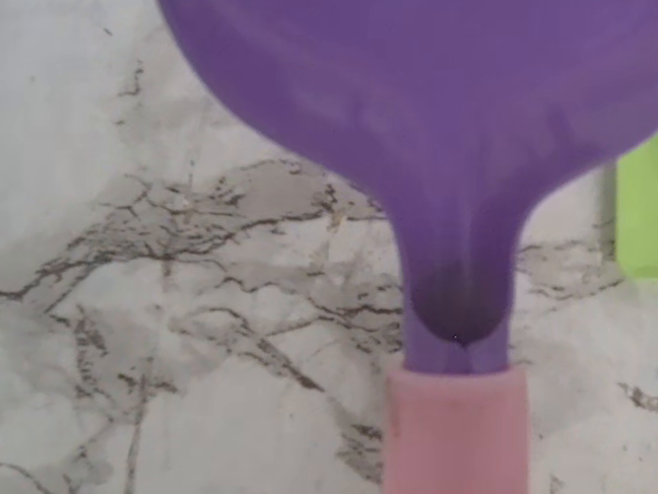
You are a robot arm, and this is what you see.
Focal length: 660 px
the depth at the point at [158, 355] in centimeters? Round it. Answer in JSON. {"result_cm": 15}
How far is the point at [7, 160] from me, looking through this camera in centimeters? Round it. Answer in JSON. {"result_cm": 16}
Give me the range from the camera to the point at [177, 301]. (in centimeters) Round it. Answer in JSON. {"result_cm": 15}
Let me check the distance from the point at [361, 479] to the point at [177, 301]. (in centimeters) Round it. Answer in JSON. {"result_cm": 5}
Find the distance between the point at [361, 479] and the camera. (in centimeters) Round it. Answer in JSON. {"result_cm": 13}
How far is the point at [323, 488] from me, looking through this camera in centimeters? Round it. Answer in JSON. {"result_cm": 13}
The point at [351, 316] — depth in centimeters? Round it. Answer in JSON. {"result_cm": 14}
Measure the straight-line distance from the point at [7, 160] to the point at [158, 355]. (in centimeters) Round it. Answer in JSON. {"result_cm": 5}
